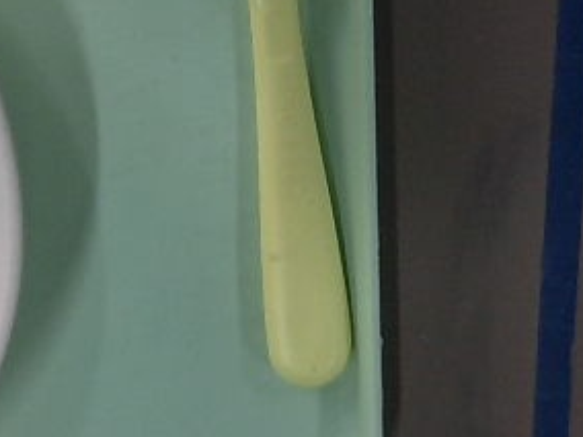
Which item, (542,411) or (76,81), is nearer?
(76,81)

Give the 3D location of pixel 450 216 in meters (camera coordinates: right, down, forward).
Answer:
(0.042, -0.001, 0.252)

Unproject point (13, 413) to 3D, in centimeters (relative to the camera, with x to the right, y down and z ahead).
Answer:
(-7.3, 5.1, 25.1)

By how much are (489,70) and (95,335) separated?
12.3cm

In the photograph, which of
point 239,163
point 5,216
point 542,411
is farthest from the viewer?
point 542,411

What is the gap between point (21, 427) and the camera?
252mm

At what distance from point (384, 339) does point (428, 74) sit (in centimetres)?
7.1

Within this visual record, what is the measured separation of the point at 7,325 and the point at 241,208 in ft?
0.21

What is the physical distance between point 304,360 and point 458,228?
5.3 centimetres

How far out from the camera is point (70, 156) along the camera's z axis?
238mm

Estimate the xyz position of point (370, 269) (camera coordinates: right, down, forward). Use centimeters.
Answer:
(1.9, 1.3, 23.9)

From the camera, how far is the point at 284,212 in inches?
9.34

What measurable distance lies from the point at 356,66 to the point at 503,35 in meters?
0.04

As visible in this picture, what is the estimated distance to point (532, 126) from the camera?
249 mm

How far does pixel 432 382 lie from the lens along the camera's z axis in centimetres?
26.2

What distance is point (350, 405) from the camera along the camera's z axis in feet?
0.83

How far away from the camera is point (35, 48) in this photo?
0.23 m

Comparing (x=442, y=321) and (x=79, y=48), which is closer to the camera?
(x=79, y=48)

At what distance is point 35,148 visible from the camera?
23.7 centimetres

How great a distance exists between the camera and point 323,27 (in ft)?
0.76

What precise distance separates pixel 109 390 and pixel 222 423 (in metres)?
0.03

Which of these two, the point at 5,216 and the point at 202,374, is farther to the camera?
the point at 202,374

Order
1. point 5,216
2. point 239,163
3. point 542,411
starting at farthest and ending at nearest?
1. point 542,411
2. point 239,163
3. point 5,216
